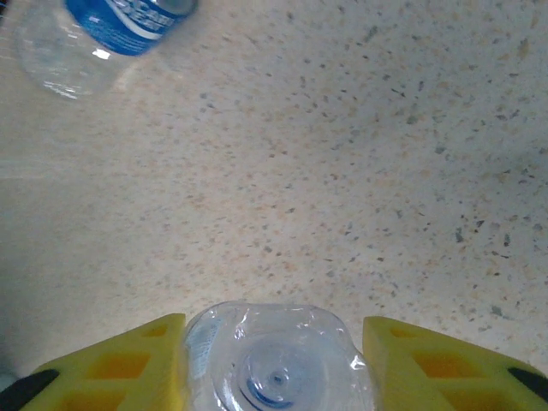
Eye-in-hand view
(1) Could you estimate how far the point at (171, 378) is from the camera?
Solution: about 7.0 cm
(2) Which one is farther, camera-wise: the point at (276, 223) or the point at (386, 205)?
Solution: the point at (276, 223)
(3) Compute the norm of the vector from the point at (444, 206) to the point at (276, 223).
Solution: about 8.6 cm
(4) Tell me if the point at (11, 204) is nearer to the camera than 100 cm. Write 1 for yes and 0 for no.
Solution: 1
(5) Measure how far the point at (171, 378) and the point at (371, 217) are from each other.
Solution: about 11.3 cm
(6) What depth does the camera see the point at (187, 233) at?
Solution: about 23.1 cm
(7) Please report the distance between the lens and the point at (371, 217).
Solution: about 15.7 cm
